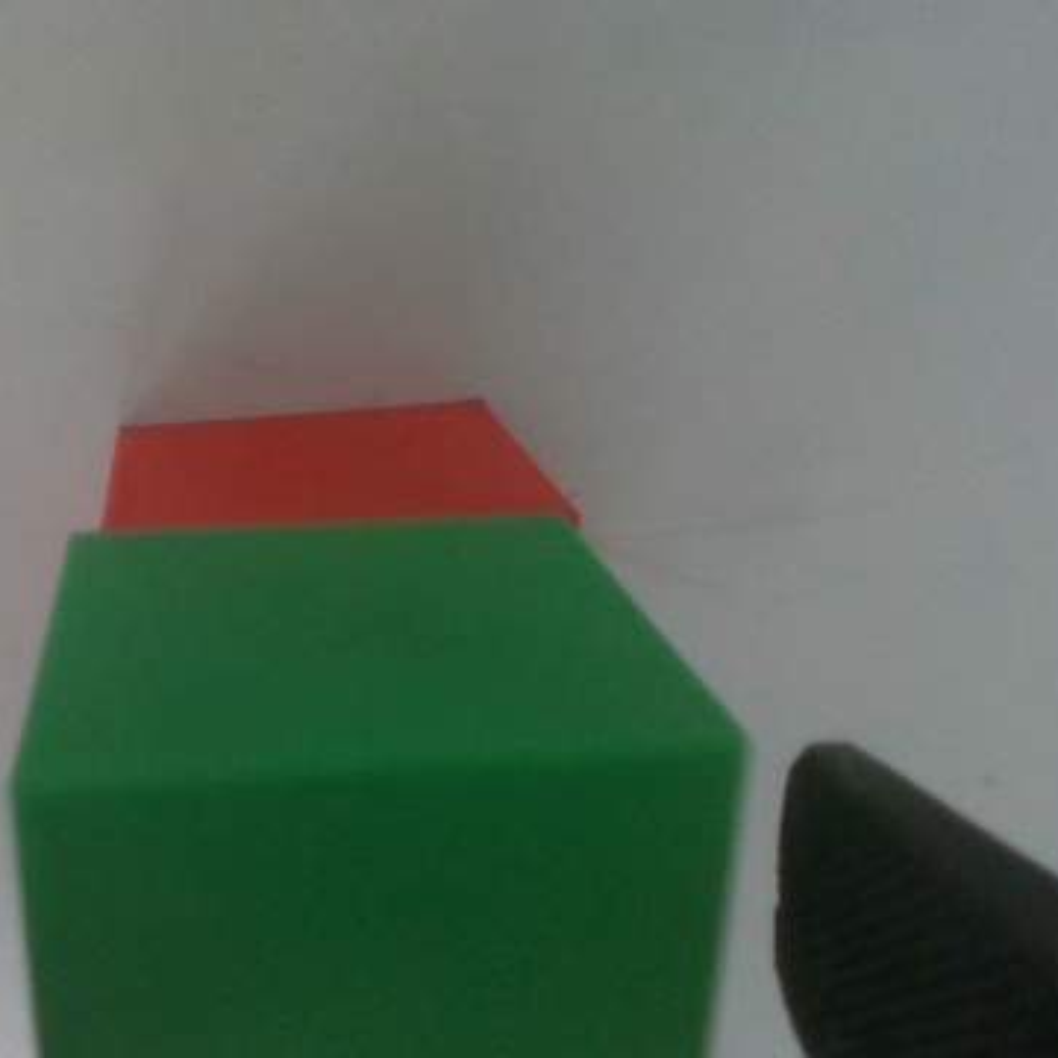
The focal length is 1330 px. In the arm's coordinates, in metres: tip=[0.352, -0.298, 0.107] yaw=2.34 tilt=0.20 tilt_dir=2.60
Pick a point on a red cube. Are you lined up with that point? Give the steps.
Red cube: pixel (327, 465)
Going straight down, the gripper lands at: (289, 620)
Offset right in the picture: about 0.003 m
Offset up in the picture: about 0.026 m
Picture right, in the arm's axes = (cos(yaw), sin(yaw)) = (cos(2.34), sin(2.34)) = (-0.696, 0.718)
Picture up, in the arm's axes = (-sin(yaw), cos(yaw)) = (-0.718, -0.696)
Move = offset right * picture right + offset up * picture up = 0.003 * (-0.696, 0.718) + 0.026 * (-0.718, -0.696) = (-0.021, -0.016) m
Target = tip + move = (0.352, -0.298) + (-0.021, -0.016) = (0.331, -0.314) m
Distance to move = sqrt((-0.021)^2 + (-0.016)^2) = 0.026 m
Lined up (within 0.02 m)? 0.026 >= 0.02, so no
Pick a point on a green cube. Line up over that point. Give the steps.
Green cube: pixel (374, 780)
Going straight down, the gripper lands at: (289, 620)
Offset right in the picture: about -0.007 m (as if seen from straight overhead; perspective puts the point's pixel right of the landing spot)
Offset up in the picture: about 0.027 m (as if seen from straight overhead; perspective puts the point's pixel below the landing spot)
Picture right, in the arm's axes = (cos(yaw), sin(yaw)) = (cos(2.34), sin(2.34)) = (-0.696, 0.718)
Picture up, in the arm's axes = (-sin(yaw), cos(yaw)) = (-0.718, -0.696)
Move = offset right * picture right + offset up * picture up = -0.007 * (-0.696, 0.718) + 0.027 * (-0.718, -0.696) = (-0.015, -0.024) m
Target = tip + move = (0.352, -0.298) + (-0.015, -0.024) = (0.337, -0.322) m
Distance to move = sqrt((-0.015)^2 + (-0.024)^2) = 0.028 m
Lined up to begin with (within 0.02 m)? 0.028 >= 0.02, so no
